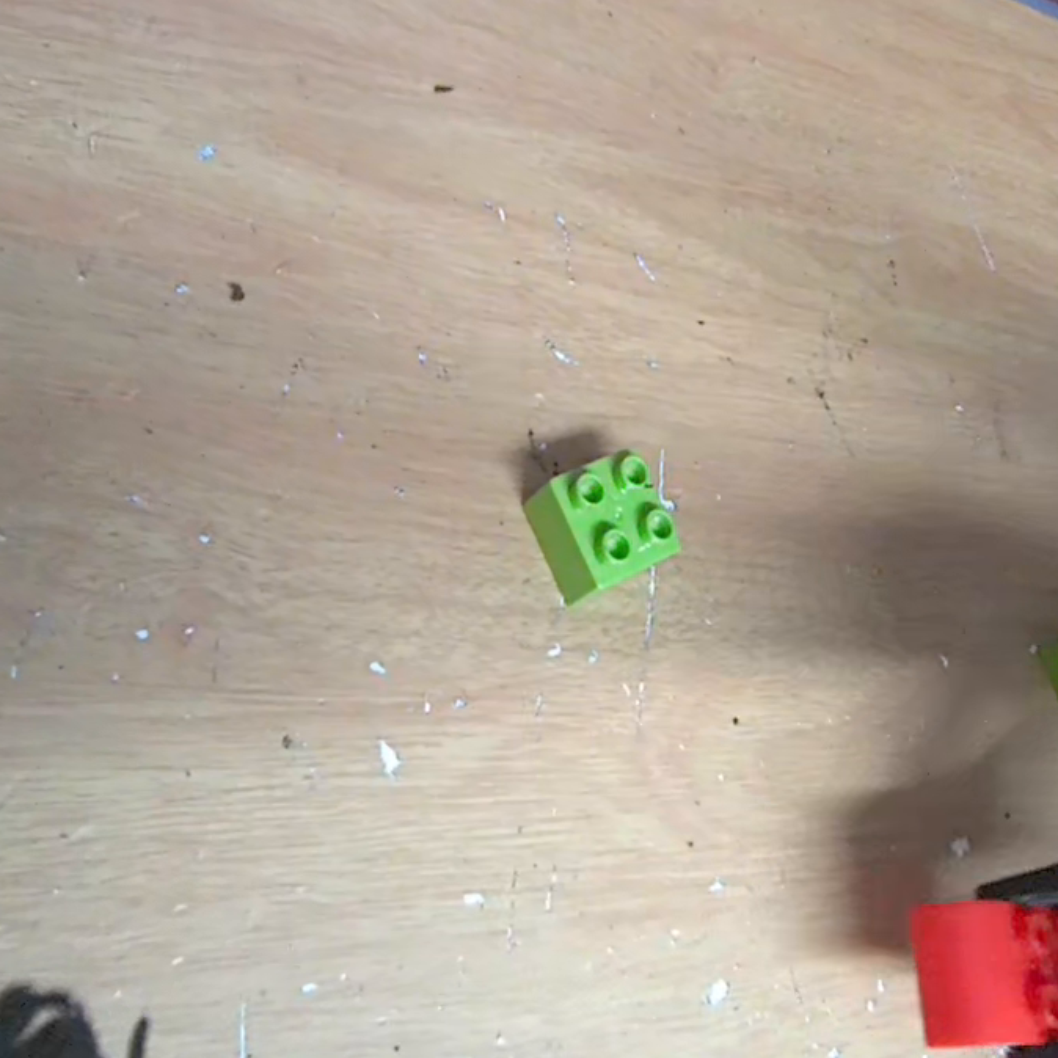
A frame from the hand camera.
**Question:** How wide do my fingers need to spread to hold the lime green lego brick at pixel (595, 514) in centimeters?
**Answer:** Roughly 3.6 cm.

